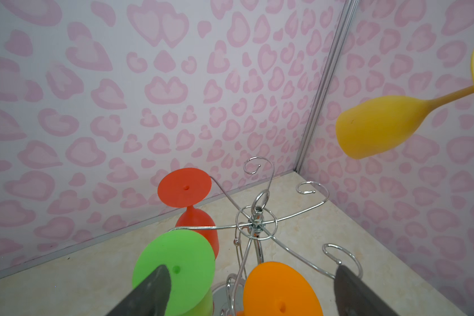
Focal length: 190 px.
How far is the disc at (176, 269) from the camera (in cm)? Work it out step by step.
Actual span: about 7.5 cm
Edges: (149, 244), (204, 295)
Span in the image = sqrt((204 - 149)^2 + (295 - 244)^2) = 75 px
Distance from the camera = focal length * actual span / span in the image = 190 * 7.5 / 75 = 19.0 cm
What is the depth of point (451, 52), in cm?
49.3
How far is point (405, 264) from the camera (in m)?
0.619
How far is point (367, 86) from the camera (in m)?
0.664
